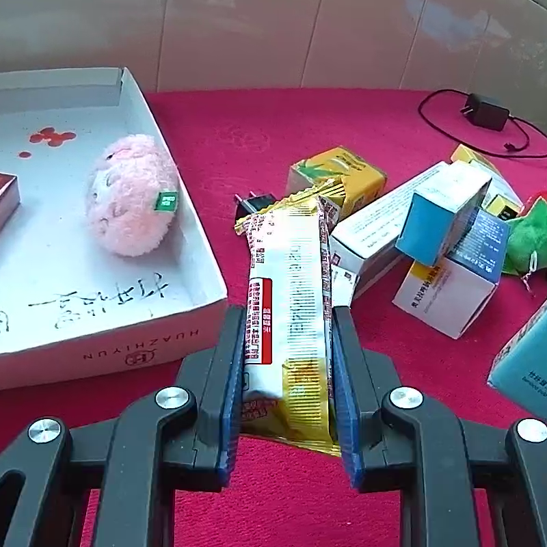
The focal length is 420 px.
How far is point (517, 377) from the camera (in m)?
0.147
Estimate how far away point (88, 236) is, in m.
0.239
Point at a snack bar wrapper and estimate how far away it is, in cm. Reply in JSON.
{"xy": [290, 299], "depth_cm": 10.9}
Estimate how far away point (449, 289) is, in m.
0.231
